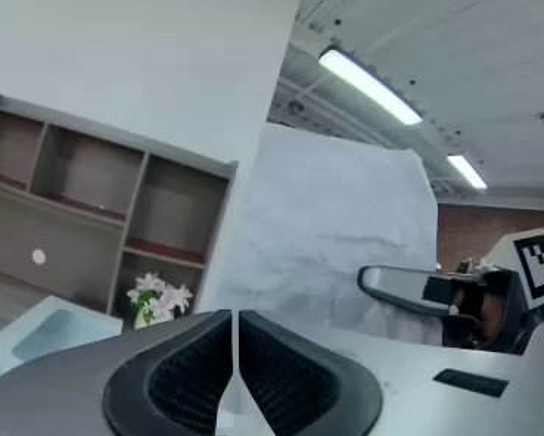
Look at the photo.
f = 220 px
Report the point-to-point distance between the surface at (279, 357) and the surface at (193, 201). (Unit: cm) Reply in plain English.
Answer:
Around 67.5 centimetres.
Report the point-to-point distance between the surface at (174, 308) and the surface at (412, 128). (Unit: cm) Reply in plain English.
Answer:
Around 325.5 centimetres.
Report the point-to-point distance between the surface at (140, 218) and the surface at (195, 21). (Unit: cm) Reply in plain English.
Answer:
Around 75.2 centimetres.
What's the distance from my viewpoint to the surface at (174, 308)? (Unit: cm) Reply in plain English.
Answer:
The camera is 58.6 centimetres from the surface at (174, 308).
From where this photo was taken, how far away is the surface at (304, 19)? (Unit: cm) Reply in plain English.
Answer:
145.5 centimetres or so.
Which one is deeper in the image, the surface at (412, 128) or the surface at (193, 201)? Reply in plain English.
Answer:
The surface at (412, 128) sits farther back.
